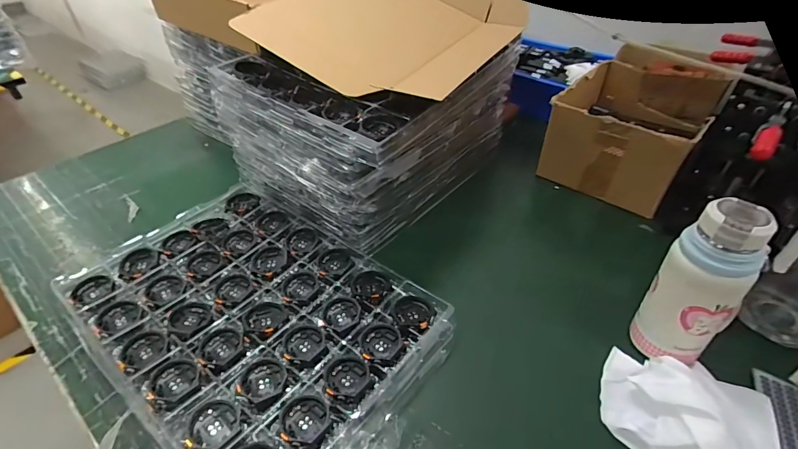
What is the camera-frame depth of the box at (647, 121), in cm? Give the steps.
Edge pixels: (553, 97), (692, 150)
True span across the line of sight ≈ 28.5 cm
Apparent span = sqrt((692 - 553)^2 + (150 - 97)^2) = 149 px
Focal length ≈ 410 px
Depth = focal length * true span / apparent span = 410 * 28.5 / 149 = 78.4 cm
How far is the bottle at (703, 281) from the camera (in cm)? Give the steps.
Edge pixels: (741, 199), (652, 357)
True span across the line of sight ≈ 19.1 cm
Apparent span = sqrt((741 - 652)^2 + (357 - 199)^2) = 181 px
Depth = focal length * true span / apparent span = 410 * 19.1 / 181 = 43.3 cm
